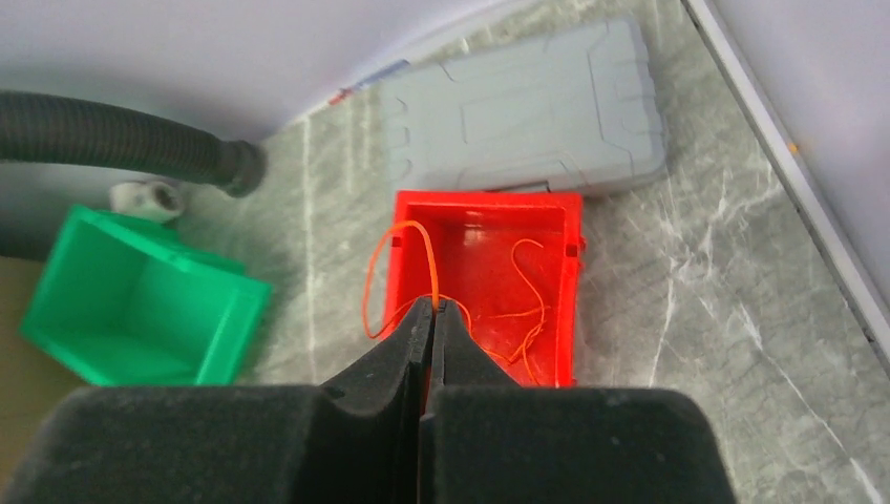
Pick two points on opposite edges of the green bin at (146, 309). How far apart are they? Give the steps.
True size ≈ 18.7 cm
Edge pixels: (45, 269), (242, 355)
Size in the image = √((242 − 45)² + (355 − 269)²) = 215 px
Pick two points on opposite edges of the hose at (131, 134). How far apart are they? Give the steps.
True size ≈ 4.3 cm
Edge pixels: (127, 168), (135, 111)
Size in the image = √((135 − 127)² + (168 − 111)²) = 58 px
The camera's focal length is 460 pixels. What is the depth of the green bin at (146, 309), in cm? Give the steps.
Depth = focal length × true size / size in the image = 460 × 18.7 / 215 = 40.0 cm
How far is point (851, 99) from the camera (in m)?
0.277
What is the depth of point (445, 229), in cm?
36.3
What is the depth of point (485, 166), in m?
0.320
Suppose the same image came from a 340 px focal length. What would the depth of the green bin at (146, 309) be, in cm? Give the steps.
Depth = focal length × true size / size in the image = 340 × 18.7 / 215 = 29.6 cm
